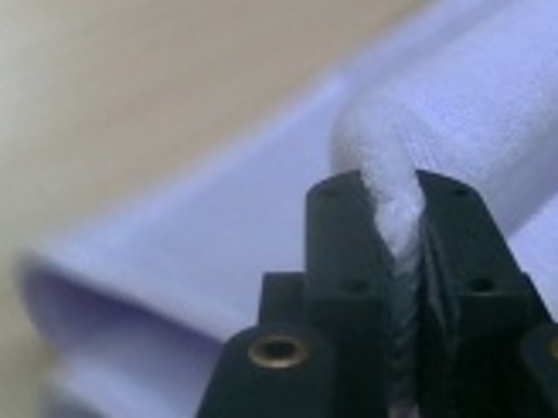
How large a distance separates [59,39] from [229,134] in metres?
0.094

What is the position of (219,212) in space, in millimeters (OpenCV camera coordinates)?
(-21, 1, 272)

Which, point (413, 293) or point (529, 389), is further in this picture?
point (413, 293)

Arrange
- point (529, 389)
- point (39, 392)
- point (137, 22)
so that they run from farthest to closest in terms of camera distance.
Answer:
point (137, 22), point (39, 392), point (529, 389)

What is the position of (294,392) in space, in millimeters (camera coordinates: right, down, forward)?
(1, 16, 65)

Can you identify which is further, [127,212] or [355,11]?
[355,11]

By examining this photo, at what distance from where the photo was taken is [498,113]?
0.421ft

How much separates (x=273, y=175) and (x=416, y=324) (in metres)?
0.202

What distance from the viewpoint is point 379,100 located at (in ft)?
0.418

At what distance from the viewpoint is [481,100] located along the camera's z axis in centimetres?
12.9

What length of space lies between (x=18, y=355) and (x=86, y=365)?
2.1 centimetres

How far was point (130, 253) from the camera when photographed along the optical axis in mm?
252

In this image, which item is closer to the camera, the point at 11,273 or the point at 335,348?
the point at 335,348

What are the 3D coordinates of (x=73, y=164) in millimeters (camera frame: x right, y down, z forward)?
(-78, -17, 283)

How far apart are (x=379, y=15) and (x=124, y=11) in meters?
0.132

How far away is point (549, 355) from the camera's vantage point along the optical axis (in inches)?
2.69

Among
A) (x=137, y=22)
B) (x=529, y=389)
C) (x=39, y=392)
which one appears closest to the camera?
(x=529, y=389)

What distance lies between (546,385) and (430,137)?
64mm

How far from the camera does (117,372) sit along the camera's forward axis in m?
0.225

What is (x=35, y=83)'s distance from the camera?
31.0cm

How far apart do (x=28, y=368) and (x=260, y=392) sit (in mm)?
178

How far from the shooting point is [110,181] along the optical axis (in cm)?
27.9

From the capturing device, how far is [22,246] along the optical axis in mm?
254
